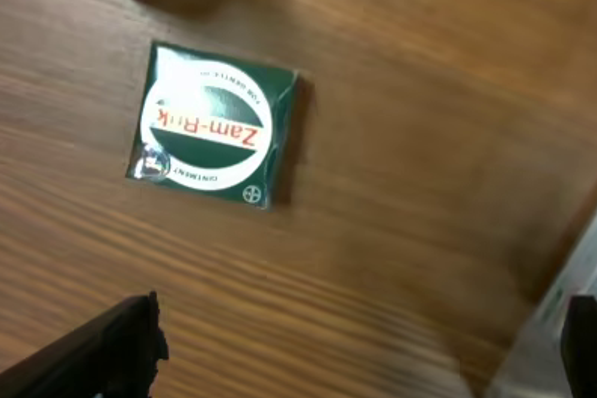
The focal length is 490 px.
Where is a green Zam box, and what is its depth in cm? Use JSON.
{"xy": [217, 100], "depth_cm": 20.8}
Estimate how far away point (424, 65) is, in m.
0.24
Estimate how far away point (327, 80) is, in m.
0.24
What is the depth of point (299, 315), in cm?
24.8
